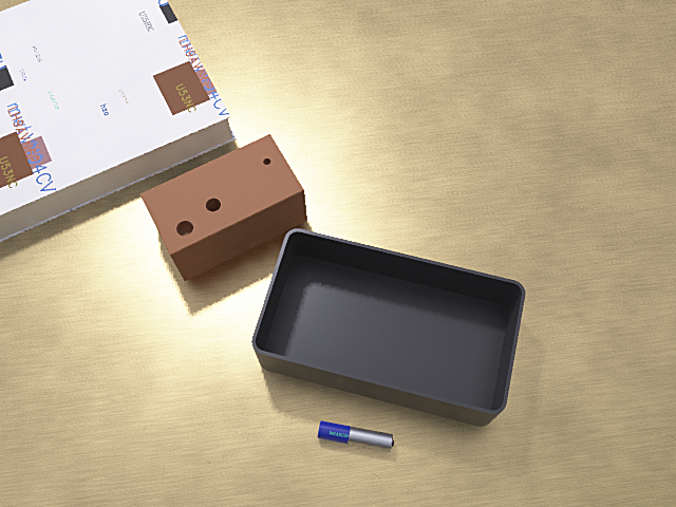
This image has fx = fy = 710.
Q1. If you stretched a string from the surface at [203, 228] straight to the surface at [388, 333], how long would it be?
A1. About 13.3 cm.

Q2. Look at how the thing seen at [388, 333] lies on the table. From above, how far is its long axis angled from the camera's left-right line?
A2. About 15 degrees.

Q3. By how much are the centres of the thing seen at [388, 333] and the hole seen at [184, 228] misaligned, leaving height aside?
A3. About 13.6 cm.

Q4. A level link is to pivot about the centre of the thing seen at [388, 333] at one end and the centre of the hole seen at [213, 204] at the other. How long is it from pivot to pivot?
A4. About 13.0 cm.

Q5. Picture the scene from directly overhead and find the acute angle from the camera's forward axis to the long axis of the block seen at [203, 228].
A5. About 62 degrees.

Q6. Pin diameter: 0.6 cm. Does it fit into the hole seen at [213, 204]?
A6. Yep.

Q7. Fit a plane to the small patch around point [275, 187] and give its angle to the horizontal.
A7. About 0 degrees.

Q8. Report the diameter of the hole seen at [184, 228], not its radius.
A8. About 1.0 cm.

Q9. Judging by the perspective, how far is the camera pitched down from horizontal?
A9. About 67 degrees.

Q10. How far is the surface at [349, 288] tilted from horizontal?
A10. About 0 degrees.

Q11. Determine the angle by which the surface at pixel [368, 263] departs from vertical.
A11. About 0 degrees.

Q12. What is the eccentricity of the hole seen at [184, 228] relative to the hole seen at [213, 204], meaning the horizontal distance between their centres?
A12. About 2.3 cm.

